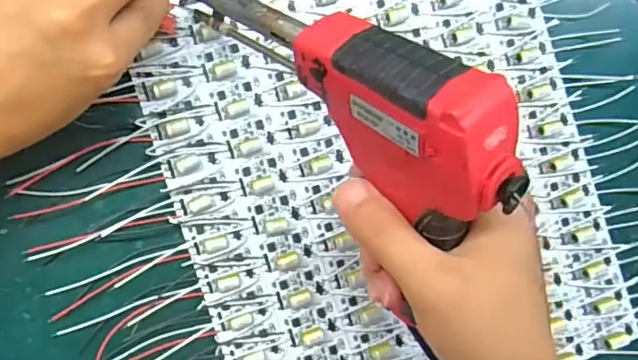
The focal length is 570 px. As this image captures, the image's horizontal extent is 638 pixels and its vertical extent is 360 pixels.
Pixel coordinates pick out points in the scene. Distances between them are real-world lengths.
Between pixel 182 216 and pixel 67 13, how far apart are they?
0.433 feet

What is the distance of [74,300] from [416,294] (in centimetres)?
18.4

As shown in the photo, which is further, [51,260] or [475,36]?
[475,36]

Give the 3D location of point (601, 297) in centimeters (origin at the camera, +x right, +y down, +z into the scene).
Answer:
(16.7, 7.1, 37.9)

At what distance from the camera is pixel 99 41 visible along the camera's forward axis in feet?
0.739

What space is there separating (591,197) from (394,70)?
8.92 inches

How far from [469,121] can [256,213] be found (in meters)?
0.164

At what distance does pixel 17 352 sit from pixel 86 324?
3.9 cm

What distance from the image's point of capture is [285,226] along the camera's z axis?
0.321m

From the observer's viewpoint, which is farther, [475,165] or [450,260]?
[450,260]

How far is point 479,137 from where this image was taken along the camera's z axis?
19.2cm

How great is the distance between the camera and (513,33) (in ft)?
1.180

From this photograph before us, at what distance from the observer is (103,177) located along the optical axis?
11.79 inches

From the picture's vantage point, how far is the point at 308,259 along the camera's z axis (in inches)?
13.08

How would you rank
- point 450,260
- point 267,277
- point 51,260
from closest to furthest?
1. point 450,260
2. point 51,260
3. point 267,277

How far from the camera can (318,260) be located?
0.334 m

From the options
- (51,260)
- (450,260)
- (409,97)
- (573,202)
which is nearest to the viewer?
(409,97)

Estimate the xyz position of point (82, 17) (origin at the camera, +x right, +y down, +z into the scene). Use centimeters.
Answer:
(-9.6, -6.6, 21.8)

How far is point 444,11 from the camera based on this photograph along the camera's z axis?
0.346 metres

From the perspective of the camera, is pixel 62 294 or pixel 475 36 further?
pixel 475 36

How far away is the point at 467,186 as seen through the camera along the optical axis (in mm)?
200

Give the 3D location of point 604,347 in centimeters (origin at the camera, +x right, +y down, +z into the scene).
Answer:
(16.9, 10.1, 38.2)

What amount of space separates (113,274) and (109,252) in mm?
12
